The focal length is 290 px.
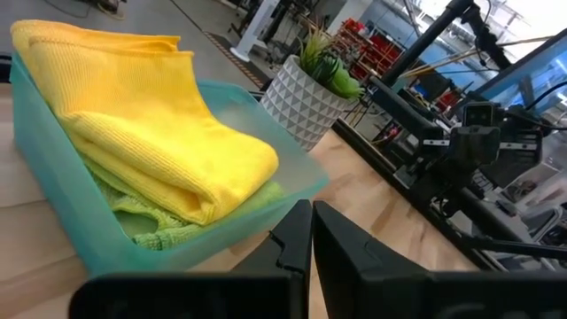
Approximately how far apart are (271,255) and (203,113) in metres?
0.264

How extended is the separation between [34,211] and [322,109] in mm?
373

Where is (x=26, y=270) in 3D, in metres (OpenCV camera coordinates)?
(-0.137, 0.057, 0.150)

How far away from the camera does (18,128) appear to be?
0.195 m

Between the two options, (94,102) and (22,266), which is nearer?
(22,266)

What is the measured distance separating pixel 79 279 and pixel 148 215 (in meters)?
0.050

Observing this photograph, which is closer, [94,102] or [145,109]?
[94,102]

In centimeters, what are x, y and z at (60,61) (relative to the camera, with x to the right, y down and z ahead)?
(-15.2, -6.8, 19.1)

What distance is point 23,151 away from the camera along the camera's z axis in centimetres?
19.6

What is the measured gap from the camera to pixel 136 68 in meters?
0.247

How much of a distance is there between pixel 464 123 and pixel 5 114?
2.095ft

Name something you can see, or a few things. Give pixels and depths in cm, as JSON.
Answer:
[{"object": "lime green towel", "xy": [145, 220], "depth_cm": 19.4}]

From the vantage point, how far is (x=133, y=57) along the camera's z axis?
0.803 ft

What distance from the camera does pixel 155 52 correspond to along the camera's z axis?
0.874 feet

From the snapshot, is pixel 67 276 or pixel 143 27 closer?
pixel 67 276

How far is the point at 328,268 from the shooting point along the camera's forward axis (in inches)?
3.17

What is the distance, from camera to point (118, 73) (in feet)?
0.753

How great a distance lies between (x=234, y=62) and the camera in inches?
134.94
